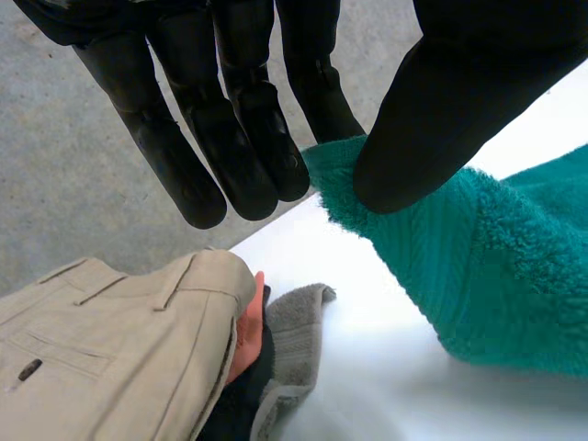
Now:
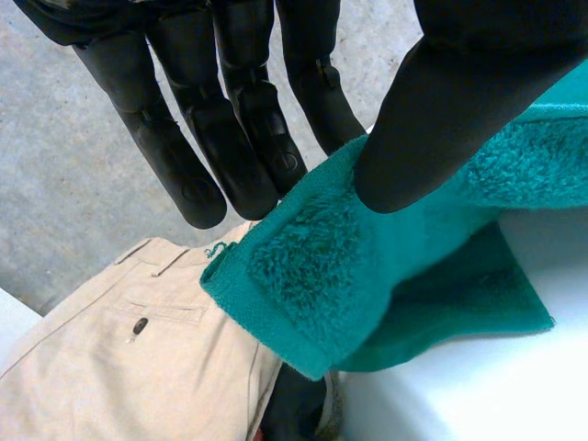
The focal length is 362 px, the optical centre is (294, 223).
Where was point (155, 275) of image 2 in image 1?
[77, 303]
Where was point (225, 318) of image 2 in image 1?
[133, 374]
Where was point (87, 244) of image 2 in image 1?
[21, 256]
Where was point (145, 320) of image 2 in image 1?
[38, 362]
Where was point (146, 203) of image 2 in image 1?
[98, 218]
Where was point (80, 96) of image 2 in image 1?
[39, 93]
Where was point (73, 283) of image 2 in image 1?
out of view
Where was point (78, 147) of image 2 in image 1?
[29, 147]
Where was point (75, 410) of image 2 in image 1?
out of view
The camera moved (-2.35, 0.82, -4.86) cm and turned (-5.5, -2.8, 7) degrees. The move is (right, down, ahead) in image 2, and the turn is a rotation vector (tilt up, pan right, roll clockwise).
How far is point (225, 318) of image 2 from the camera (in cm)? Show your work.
Match in image 1: (133, 374)
Lens distortion: small
Corrected for the turn = (133, 374) rotated by (5.5, 2.8, -7) degrees = (175, 349)
Shift in x = 175 - 225 = -50 px
Pixels from centre = 175 - 294 = -119 px
Depth = (focal length * move right - pixels from centre * move ahead) / shift = (362 * (-2.35) - (-119) * (-4.86)) / (-50) = (-850.7 - 578.34) / (-50) = -1429.04 / (-50) = 28.6 cm
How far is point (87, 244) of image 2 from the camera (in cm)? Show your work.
Match in image 1: (21, 256)
Lens distortion: small
Corrected for the turn = (21, 256) rotated by (5.5, 2.8, -7) degrees = (53, 251)
Shift in x = 53 - 87 = -34 px
Pixels from centre = 53 - 294 = -241 px
Depth = (focal length * move right - pixels from centre * move ahead) / shift = (362 * (-2.35) - (-241) * (-4.86)) / (-34) = (-850.7 - 1171.26) / (-34) = -2021.96 / (-34) = 59.5 cm
